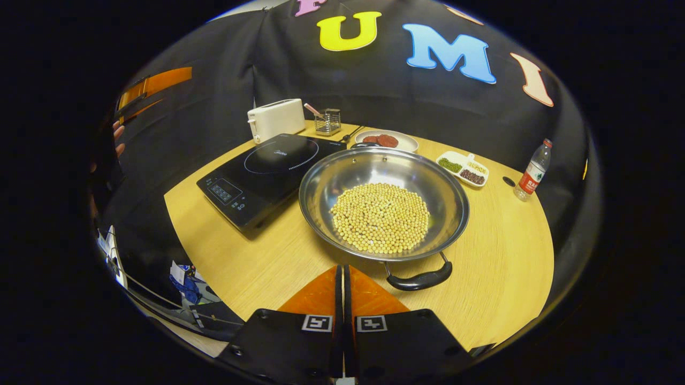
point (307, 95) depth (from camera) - 72.8cm.
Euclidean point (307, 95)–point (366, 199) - 76.1cm.
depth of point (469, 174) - 38.8cm.
